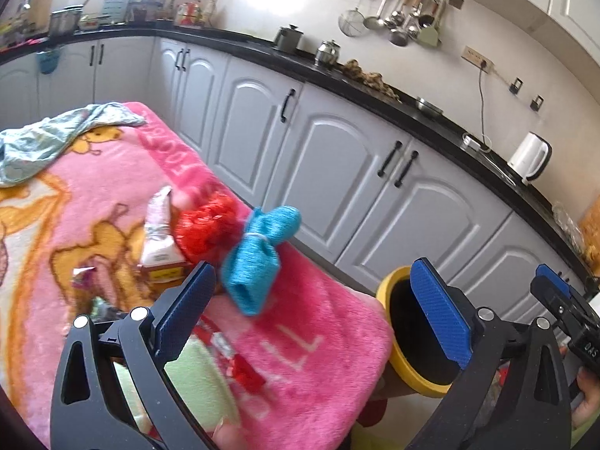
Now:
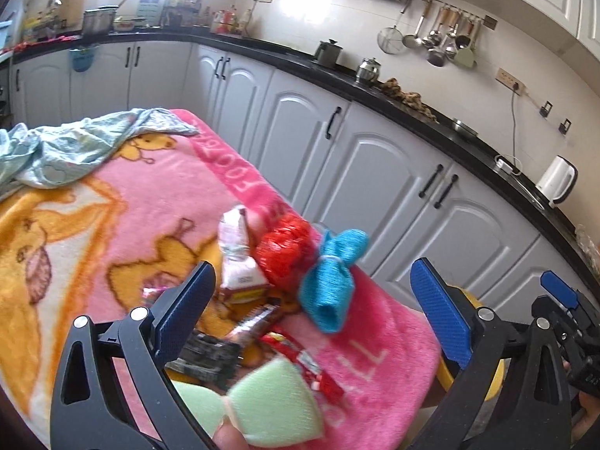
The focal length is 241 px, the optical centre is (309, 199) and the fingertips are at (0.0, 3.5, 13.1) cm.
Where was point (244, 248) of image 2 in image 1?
[164, 227]
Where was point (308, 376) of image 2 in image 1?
[222, 360]
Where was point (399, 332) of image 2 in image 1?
[336, 317]
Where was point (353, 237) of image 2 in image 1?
[282, 213]
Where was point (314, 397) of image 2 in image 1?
[227, 384]
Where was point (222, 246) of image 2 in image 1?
[147, 227]
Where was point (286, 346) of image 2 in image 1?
[200, 327]
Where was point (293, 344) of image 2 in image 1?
[207, 326]
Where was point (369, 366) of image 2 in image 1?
[299, 354]
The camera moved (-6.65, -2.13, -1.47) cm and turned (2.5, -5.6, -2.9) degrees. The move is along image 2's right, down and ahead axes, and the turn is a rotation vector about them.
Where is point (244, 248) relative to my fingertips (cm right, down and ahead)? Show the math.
Same point in image 1: (164, 227)
Lens distortion: too large to triangulate
Estimated depth: about 26.0 cm
Right of the camera: about -7.4 cm
Down from the camera: about 5.6 cm
Offset = (right, down, depth) - fingertips = (-7.4, 5.6, 26.0) - (0.0, 3.5, 13.1) = (-7.4, 2.1, 12.9) cm
Between the fingers? no
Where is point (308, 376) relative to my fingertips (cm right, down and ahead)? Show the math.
Same point in image 1: (222, 360)
Lens distortion: too large to triangulate
Estimated depth: about 18.1 cm
Right of the camera: about -0.1 cm
Down from the camera: about 16.6 cm
Offset = (right, down, depth) - fingertips = (-0.1, 16.6, 18.1) - (0.0, 3.5, 13.1) = (-0.1, 13.1, 5.0) cm
Between the fingers? no
